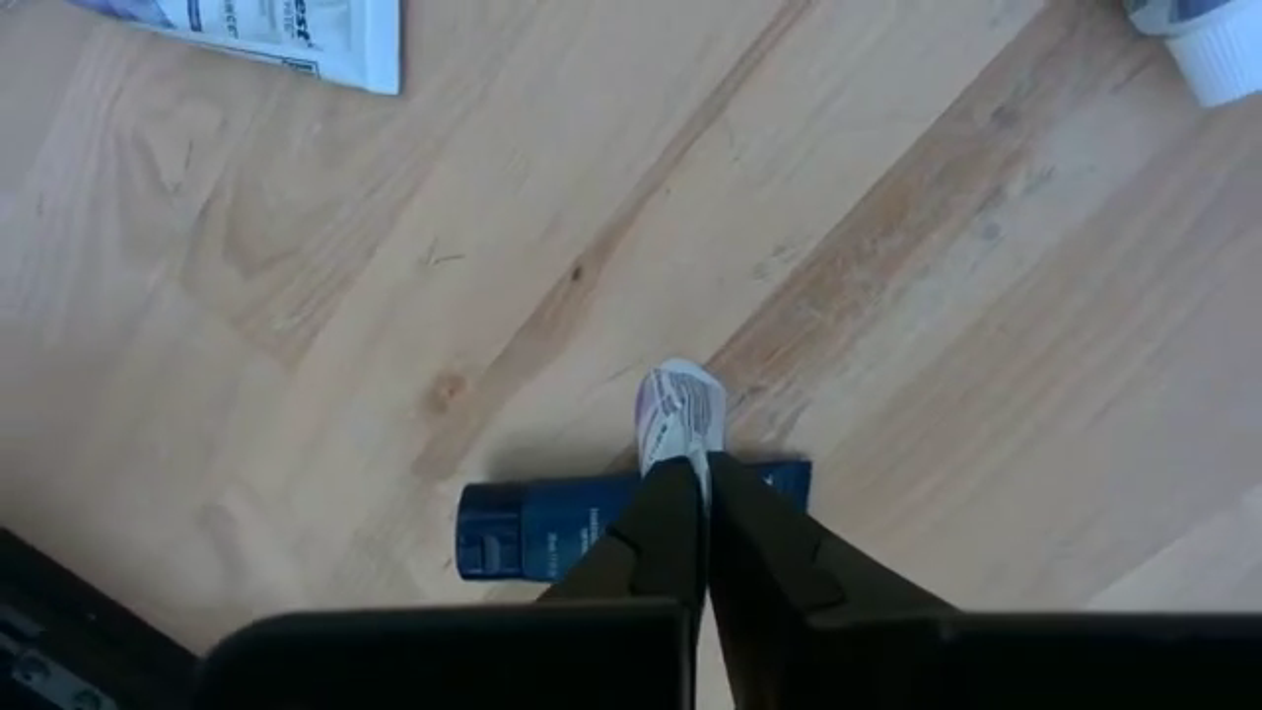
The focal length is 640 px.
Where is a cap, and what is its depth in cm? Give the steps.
Location: (488, 513)
Endpoints: (490, 484), (490, 578)
Apparent size = 578 - 484 = 94 px
Physical size: about 2.7 cm
Depth = focal length * physical size / apparent size = 640 * 2.7 / 94 = 18.4 cm
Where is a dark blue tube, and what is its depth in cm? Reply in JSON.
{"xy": [533, 523], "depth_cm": 18.3}
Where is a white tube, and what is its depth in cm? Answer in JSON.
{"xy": [330, 38], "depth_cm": 16.0}
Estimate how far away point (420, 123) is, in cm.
17.2
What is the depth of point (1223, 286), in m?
0.164
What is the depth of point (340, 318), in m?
0.194
